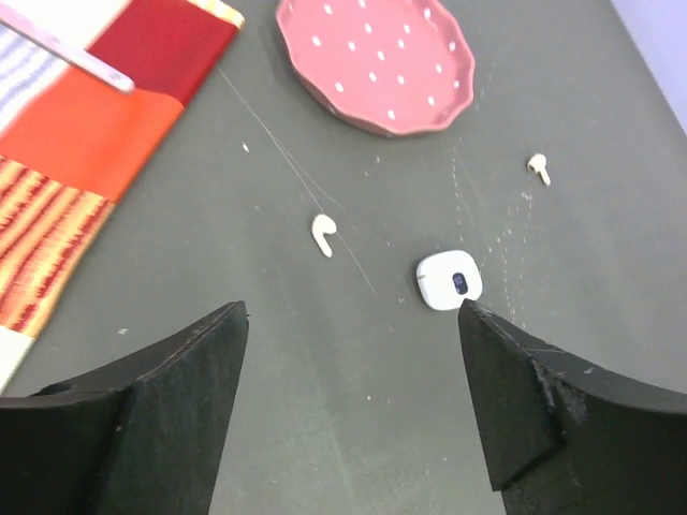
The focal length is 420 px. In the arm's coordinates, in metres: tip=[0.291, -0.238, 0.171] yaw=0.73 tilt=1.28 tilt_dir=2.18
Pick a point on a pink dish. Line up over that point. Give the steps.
Pink dish: pixel (390, 63)
Where the gripper would land: (273, 367)
Offset right in the image ≈ 0.087 m
Offset up in the image ≈ 0.282 m
Image right, in the arm's axes = (cos(yaw), sin(yaw)) = (cos(0.73), sin(0.73)) = (0.745, 0.667)
Image up, in the arm's axes = (-sin(yaw), cos(yaw)) = (-0.667, 0.745)
Move = offset right × image right + offset up × image up = 0.087 × (0.745, 0.667) + 0.282 × (-0.667, 0.745) = (-0.123, 0.268) m
Goal = tip + move = (0.291, -0.238) + (-0.123, 0.268) = (0.168, 0.030) m
Distance to move = √((-0.123)² + 0.268²) = 0.295 m
Lined up already (within 0.02 m)? 0.295 ≥ 0.02, so no
